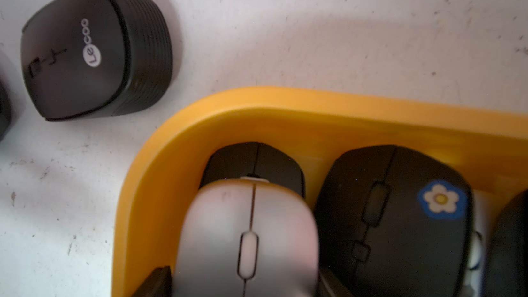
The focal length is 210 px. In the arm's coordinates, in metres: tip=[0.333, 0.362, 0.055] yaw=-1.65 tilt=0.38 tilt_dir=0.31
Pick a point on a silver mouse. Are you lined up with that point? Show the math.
Silver mouse: pixel (248, 256)
Going straight down, the gripper lands at: (247, 281)
Error right in the image ≈ 0.001 m
Error up in the image ≈ 0.019 m
Image right, in the arm's axes = (cos(yaw), sin(yaw)) = (cos(-1.65), sin(-1.65)) = (-0.079, -0.997)
Image up, in the arm's axes = (-sin(yaw), cos(yaw)) = (0.997, -0.079)
Move = error right · image right + error up · image up = 0.001 · (-0.079, -0.997) + 0.019 · (0.997, -0.079) = (0.019, -0.002) m
Goal = tip + move = (0.333, 0.362) + (0.019, -0.002) = (0.352, 0.360) m
Distance to move = √(0.019² + (-0.002)²) = 0.019 m
Lined up (within 0.02 m)? 0.019 < 0.02, so yes
